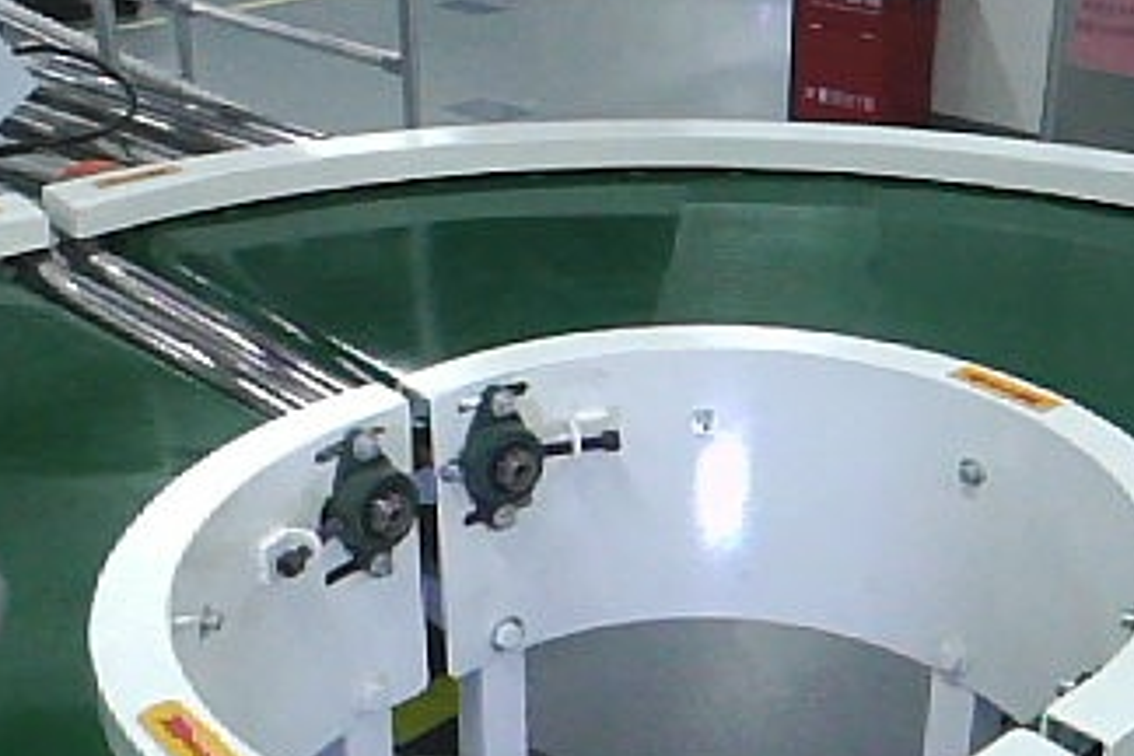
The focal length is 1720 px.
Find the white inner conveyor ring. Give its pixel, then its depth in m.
(278, 607), 1.092 m
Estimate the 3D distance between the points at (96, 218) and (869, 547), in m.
0.77
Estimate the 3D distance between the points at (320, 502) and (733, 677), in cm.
127.5
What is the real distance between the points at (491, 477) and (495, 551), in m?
0.08
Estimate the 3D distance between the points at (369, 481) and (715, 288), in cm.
45.6
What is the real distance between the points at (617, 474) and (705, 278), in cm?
28.7
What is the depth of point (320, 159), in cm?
163.8
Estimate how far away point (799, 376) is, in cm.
122.7
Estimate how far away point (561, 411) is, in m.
1.23
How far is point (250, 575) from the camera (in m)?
1.05
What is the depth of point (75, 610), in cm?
99.1
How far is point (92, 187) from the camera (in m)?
1.60
